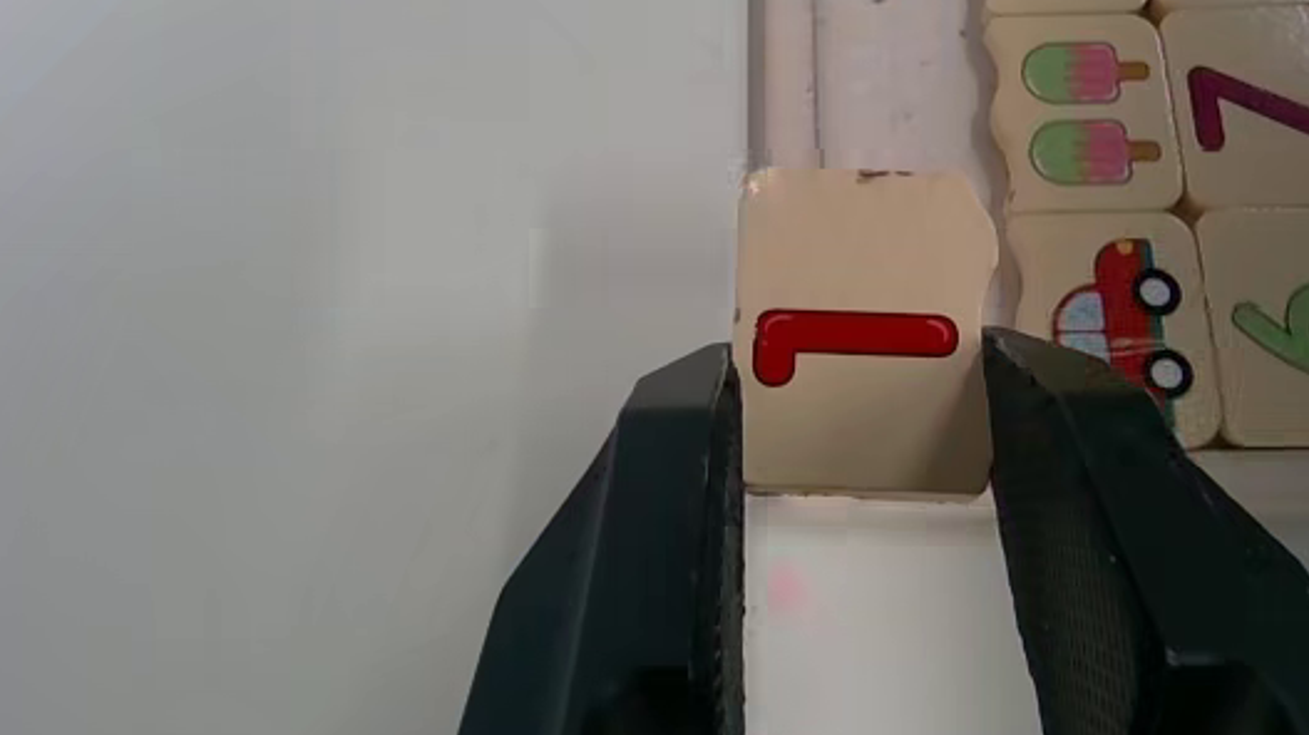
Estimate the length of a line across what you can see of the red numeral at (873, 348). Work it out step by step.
True size: about 2.0 cm
Edge pixels: (753, 348), (955, 348)
Size in pixels = 955 - 753 = 202 px
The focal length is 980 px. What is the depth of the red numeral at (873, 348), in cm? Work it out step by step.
Depth = focal length * true size / size in pixels = 980 * 2.0 / 202 = 9.7 cm
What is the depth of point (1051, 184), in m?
0.152
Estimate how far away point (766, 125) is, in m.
0.162
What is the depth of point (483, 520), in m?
0.144
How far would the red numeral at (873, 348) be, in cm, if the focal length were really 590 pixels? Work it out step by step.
Depth = focal length * true size / size in pixels = 590 * 2.0 / 202 = 5.8 cm
